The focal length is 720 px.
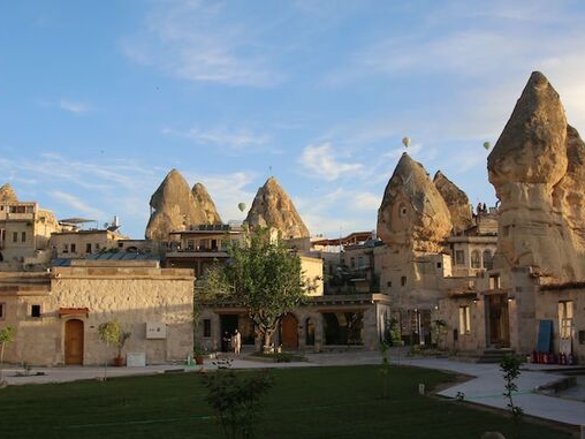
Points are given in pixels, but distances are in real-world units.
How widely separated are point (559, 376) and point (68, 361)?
70.4 ft

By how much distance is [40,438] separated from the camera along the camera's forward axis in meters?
12.2

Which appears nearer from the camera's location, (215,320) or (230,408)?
(230,408)

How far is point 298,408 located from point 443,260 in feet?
164

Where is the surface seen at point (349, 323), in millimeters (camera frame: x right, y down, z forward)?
(4391, 7992, 55343)

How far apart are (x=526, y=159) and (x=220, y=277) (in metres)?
23.0

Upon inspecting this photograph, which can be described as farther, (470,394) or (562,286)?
(562,286)

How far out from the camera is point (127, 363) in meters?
33.5

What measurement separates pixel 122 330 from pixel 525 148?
31.1 metres

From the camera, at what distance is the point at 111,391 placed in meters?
20.6

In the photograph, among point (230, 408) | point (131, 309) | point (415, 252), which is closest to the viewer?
point (230, 408)

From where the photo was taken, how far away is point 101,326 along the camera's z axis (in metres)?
32.4

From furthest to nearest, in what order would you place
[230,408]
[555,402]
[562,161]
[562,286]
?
[562,161]
[562,286]
[555,402]
[230,408]

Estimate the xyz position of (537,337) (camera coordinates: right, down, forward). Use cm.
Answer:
(1061, 510, 3115)

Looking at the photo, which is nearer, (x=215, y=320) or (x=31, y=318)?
(x=31, y=318)

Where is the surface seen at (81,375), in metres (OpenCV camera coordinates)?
(-8.06, 5.93, 27.38)

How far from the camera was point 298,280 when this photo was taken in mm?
43454

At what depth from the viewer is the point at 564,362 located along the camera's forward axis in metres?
27.5

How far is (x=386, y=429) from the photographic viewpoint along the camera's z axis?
43.3ft

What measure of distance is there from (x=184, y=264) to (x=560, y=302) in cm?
4523

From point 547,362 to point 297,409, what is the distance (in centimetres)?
1560

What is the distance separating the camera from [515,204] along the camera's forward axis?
51.3m

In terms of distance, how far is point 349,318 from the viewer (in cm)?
5631
